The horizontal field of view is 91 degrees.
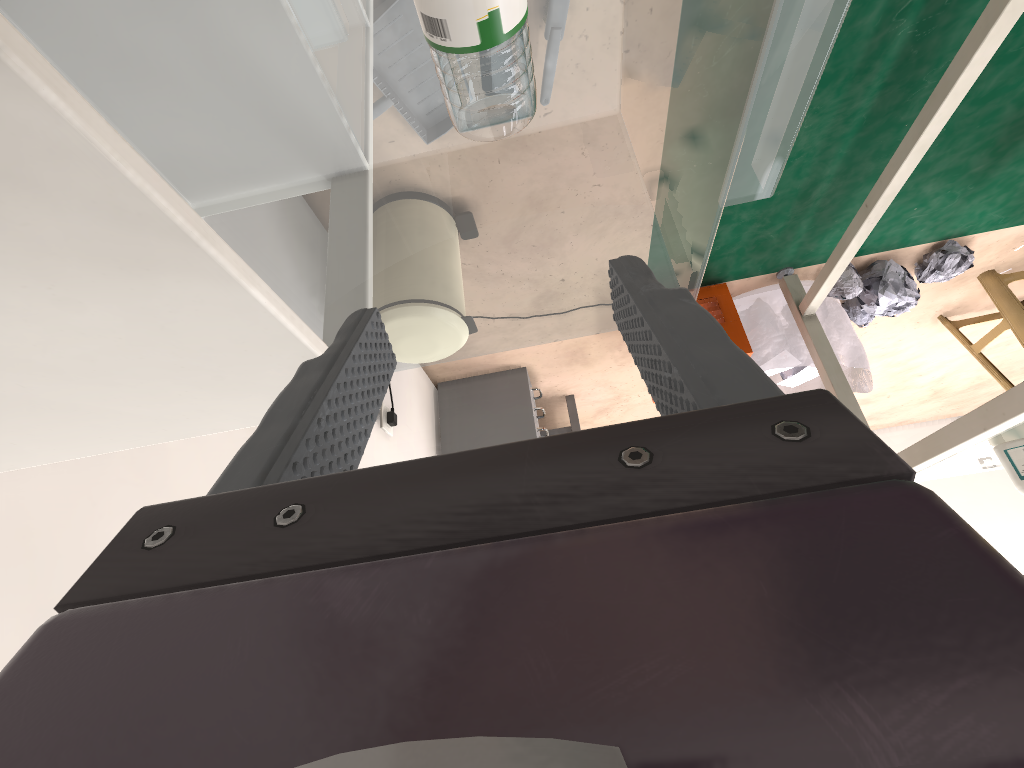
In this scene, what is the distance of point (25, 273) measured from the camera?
0.201m

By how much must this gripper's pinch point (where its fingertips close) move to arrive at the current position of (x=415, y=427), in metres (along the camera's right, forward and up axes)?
(-0.349, 1.660, -0.185)

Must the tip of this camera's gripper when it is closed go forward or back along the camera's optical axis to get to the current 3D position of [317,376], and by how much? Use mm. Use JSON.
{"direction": "back", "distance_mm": 46}

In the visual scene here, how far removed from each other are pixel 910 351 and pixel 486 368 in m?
2.166

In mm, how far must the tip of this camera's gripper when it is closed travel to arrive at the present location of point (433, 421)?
1967

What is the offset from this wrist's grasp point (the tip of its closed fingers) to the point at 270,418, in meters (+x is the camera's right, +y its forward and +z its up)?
(-0.054, -0.061, -0.034)

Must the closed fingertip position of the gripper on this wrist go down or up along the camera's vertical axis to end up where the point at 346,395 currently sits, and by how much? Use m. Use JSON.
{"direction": "down", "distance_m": 0.029}

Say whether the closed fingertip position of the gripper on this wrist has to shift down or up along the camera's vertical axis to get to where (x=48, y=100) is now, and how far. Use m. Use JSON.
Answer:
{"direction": "up", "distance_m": 0.056}

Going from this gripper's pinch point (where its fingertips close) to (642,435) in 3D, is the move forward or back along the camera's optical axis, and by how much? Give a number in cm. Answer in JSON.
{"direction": "back", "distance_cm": 11.1}

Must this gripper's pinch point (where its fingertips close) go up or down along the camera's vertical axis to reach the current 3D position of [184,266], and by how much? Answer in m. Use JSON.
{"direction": "up", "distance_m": 0.023}

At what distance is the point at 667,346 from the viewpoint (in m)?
0.115

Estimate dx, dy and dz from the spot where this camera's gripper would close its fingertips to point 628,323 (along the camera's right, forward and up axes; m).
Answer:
(0.041, -0.032, -0.007)

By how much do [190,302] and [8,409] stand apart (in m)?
0.168

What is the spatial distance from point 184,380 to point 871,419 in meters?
4.200

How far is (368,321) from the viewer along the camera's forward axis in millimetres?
170

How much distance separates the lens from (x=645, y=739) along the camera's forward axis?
4.0 cm

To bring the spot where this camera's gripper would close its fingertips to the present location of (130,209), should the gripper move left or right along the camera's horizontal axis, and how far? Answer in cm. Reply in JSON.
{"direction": "left", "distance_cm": 13.1}

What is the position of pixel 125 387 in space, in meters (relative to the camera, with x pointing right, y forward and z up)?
(-0.220, 0.286, -0.002)

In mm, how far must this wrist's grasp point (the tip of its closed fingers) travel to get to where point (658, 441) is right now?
121

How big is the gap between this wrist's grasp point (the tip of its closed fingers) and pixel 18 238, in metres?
0.179
